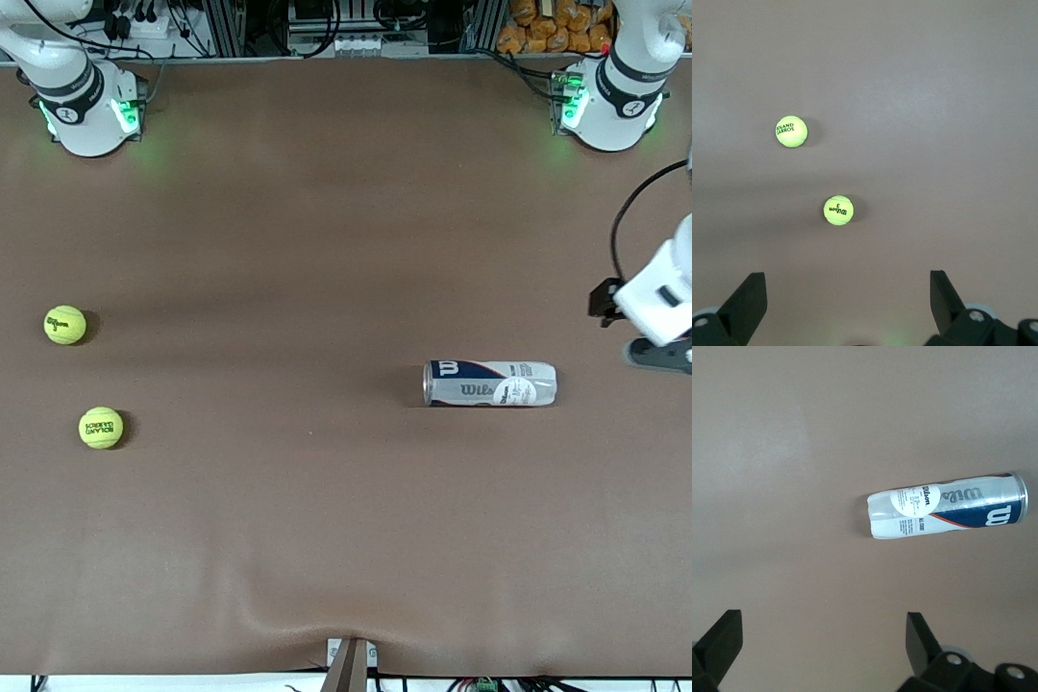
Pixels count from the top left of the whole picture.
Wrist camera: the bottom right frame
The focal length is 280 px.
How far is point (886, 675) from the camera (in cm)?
55.7
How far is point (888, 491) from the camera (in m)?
0.423
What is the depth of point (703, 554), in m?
0.534
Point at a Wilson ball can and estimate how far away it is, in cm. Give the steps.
Location: (948, 507)
Edge pixels: (869, 516), (1028, 495)
Span in pixels = √((1028 − 869)² + (516 − 495)²) = 160 px
Physical span ≈ 21.6 cm
Distance = focal length × physical span ÷ span in pixels = 280 × 21.6 ÷ 160 = 37.8 cm
